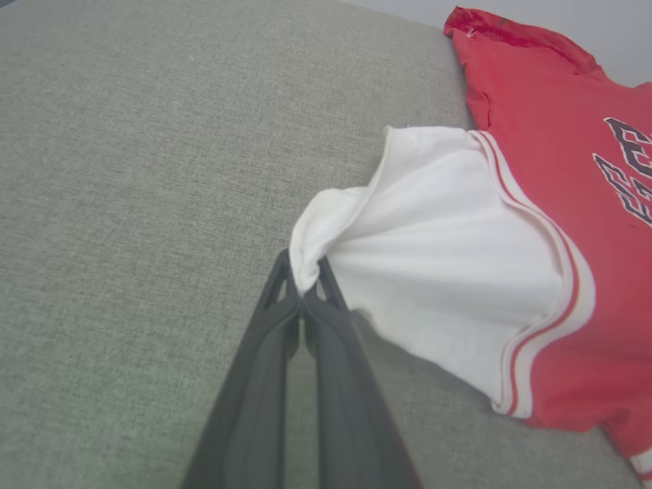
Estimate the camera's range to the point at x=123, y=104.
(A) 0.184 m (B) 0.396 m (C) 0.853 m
A
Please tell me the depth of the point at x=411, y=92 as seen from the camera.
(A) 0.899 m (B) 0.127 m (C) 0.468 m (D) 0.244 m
D
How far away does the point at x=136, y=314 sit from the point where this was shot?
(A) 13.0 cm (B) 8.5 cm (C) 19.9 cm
A
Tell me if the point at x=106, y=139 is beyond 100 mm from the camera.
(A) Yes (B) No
A
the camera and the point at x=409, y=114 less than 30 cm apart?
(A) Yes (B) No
A
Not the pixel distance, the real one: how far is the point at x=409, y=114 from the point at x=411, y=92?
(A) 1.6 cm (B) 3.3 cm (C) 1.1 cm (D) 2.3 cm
B
